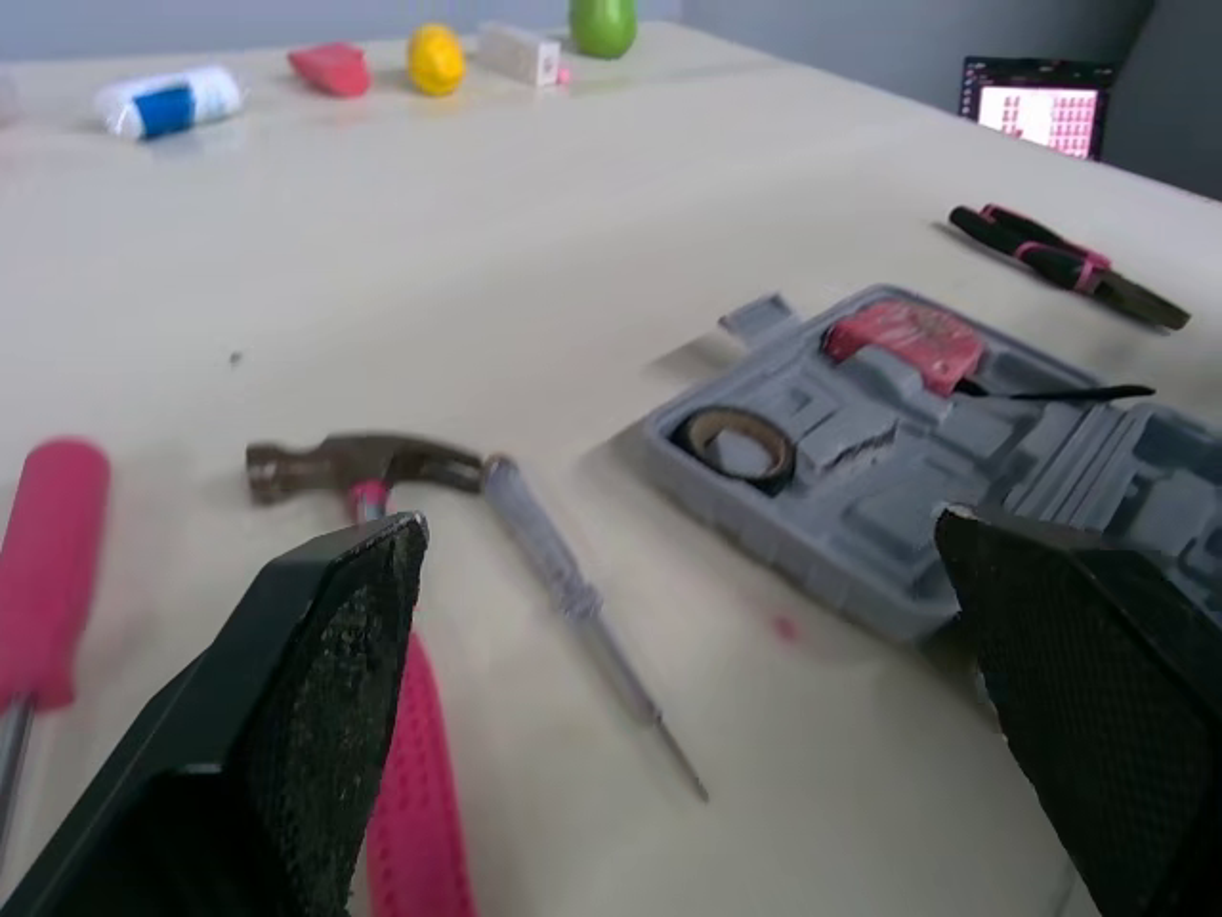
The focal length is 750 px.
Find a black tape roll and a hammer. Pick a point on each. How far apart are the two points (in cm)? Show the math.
Black tape roll: at (707, 425), depth ≈ 27.0 cm
Hammer: at (358, 467), depth ≈ 23.9 cm
Gap in the image plane ≈ 11.6 cm
Depth gap = 27.0 - 23.9 = 3.1 cm
Total distance = √(gap in the image plane² + depth gap²) = √(11.6² + 3.1²) = 12.0 cm
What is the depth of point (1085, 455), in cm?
27.5
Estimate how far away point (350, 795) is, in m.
0.074
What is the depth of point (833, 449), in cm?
26.9
